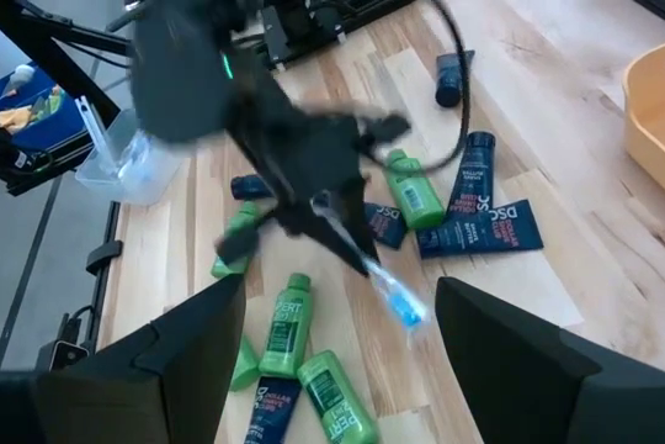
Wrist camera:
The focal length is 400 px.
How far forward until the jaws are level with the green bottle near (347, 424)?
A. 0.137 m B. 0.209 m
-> A.
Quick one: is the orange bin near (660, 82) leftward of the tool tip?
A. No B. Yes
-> A.
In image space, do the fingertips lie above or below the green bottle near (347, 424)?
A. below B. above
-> B.
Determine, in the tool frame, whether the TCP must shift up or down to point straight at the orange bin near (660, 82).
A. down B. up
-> B.
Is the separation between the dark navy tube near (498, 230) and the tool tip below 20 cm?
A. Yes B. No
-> B.
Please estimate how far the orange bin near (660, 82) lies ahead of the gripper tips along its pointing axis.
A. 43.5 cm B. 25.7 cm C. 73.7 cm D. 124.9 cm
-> B.
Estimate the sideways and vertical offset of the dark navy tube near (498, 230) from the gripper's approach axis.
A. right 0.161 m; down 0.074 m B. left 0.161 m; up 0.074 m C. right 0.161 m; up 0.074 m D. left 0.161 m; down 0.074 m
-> A.
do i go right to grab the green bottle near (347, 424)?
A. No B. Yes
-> B.
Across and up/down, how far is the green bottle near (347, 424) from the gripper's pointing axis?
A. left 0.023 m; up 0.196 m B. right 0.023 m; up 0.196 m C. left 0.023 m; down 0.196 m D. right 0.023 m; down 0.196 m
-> D.
